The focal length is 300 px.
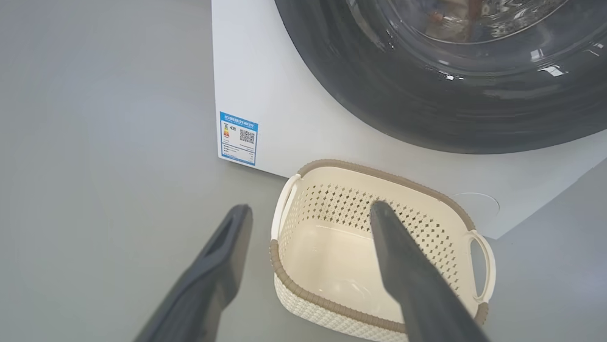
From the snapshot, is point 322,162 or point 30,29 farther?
point 30,29

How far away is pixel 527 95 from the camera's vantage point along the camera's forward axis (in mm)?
318

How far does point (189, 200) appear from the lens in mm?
519

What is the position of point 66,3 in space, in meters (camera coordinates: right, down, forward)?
(-0.649, -0.457, 0.800)

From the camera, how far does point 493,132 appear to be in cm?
33.8

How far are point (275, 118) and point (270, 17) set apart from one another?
0.502 ft

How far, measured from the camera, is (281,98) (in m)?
0.43

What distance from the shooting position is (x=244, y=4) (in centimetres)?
34.5

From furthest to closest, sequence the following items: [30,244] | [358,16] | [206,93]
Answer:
[206,93] → [30,244] → [358,16]

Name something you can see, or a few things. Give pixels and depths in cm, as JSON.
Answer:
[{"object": "washing machine door", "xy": [357, 85], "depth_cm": 35.0}, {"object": "blue energy sticker", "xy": [238, 138], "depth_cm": 51.4}, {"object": "basket", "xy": [320, 298], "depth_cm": 32.6}]

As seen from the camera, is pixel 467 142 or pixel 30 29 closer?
pixel 467 142

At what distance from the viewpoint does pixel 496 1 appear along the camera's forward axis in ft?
1.17

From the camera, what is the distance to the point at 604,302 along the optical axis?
1.757 ft

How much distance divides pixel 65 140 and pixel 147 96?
0.588 feet

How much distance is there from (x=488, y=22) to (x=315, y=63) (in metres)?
0.24

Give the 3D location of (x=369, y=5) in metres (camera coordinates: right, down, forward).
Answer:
(0.073, -0.183, 0.317)

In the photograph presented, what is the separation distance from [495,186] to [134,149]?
63.2 cm

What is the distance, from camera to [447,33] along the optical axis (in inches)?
15.66
